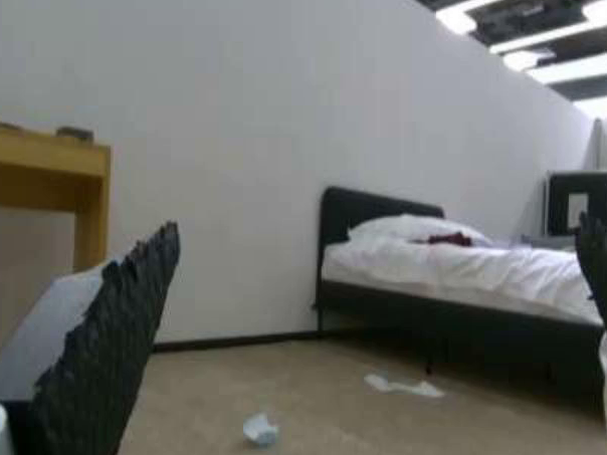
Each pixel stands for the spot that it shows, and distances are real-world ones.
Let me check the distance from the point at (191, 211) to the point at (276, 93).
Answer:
Straight line: 833 mm.
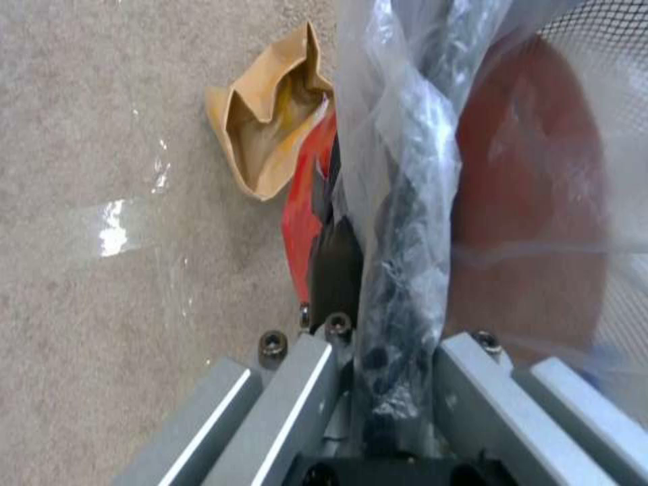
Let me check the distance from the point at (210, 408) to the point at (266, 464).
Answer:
Straight line: 20 mm.
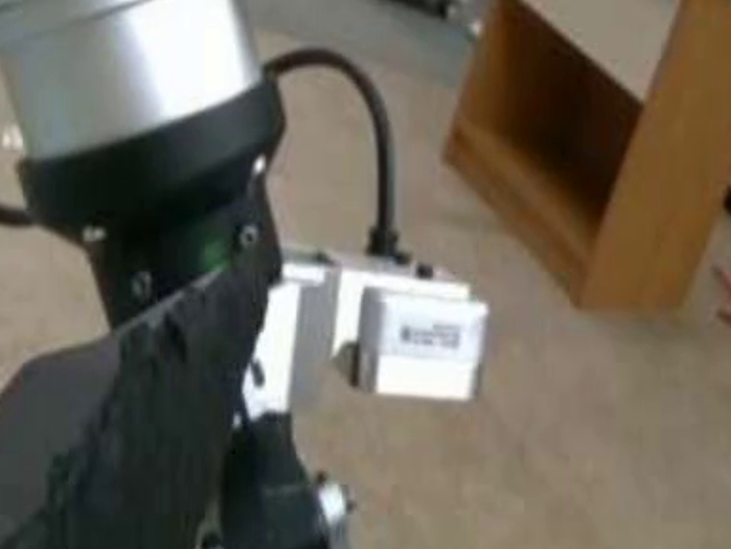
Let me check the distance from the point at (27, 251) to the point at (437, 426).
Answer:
Straight line: 454 mm.
